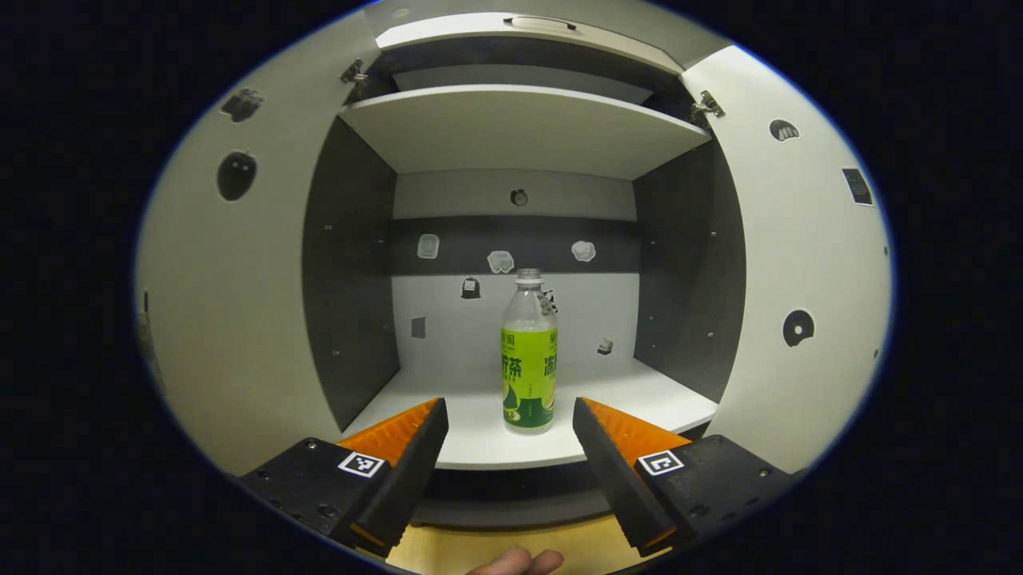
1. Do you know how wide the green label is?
54 millimeters
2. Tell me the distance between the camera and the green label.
240 millimeters
